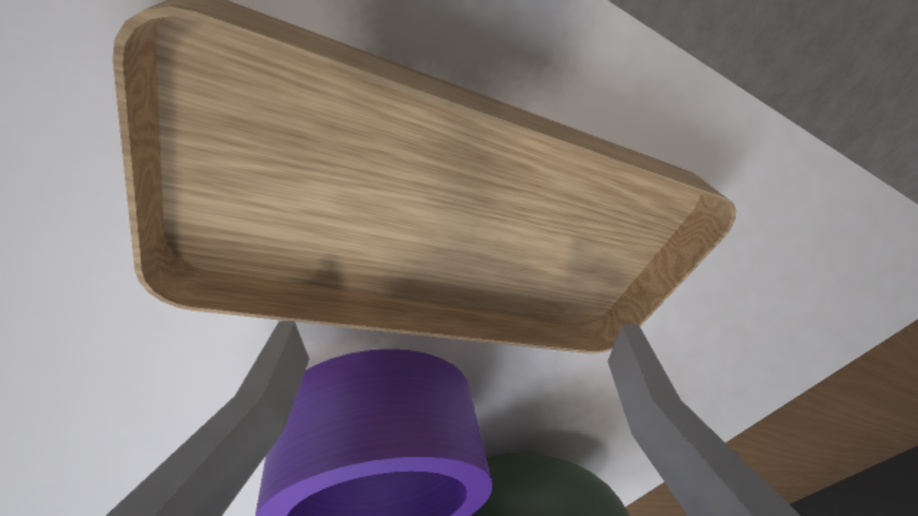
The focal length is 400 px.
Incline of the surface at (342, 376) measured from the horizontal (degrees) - 90°
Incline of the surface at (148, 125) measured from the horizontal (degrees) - 90°
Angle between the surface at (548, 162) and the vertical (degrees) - 90°
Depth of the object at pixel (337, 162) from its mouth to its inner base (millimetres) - 17 mm
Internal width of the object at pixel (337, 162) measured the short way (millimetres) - 80 mm
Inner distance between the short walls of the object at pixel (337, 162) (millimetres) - 176 mm
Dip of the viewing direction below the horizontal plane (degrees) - 49°
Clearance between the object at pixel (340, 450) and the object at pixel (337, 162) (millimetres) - 31 mm
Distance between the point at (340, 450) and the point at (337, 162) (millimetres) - 101 mm
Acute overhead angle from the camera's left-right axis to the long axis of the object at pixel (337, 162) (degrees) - 22°
